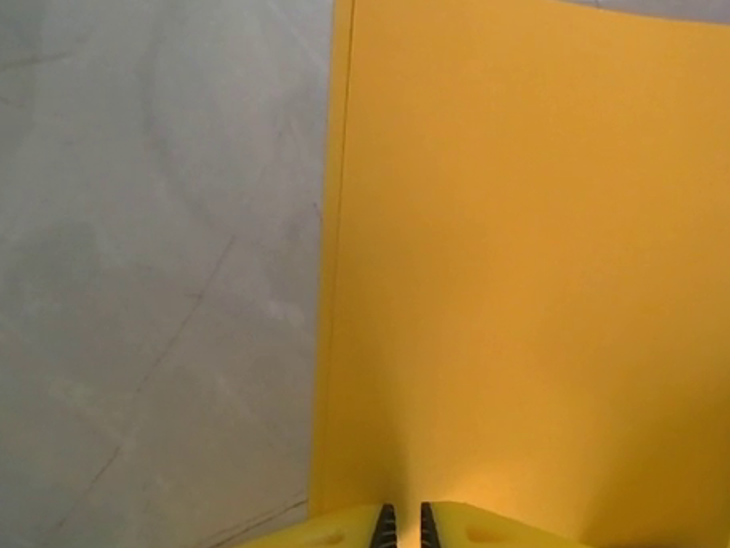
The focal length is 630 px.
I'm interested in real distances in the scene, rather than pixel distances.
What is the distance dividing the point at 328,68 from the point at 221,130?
0.044 feet

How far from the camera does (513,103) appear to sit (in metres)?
0.08

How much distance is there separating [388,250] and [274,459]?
2.9cm

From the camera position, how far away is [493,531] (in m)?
0.08

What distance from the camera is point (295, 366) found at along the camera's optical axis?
7.4 cm

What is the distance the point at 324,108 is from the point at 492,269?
0.03m

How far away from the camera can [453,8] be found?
0.240 ft

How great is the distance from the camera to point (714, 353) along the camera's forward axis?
10.3 centimetres

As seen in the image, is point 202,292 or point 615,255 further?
point 615,255

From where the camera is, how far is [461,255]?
8.2cm

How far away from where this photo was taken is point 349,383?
0.261 feet

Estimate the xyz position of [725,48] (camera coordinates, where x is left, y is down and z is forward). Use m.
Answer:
(-0.053, -0.033, 0.090)

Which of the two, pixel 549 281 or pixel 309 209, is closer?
pixel 309 209

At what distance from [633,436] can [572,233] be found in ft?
0.13

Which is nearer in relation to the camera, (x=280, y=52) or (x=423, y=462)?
(x=280, y=52)

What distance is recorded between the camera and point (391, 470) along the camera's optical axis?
0.09 meters

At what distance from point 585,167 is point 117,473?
7.0cm

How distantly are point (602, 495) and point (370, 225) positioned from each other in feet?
0.22

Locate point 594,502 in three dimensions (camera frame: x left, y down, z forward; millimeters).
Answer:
(-40, 39, 105)

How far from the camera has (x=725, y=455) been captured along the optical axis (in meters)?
0.11

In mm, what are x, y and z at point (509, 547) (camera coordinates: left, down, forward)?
(-17, 32, 71)
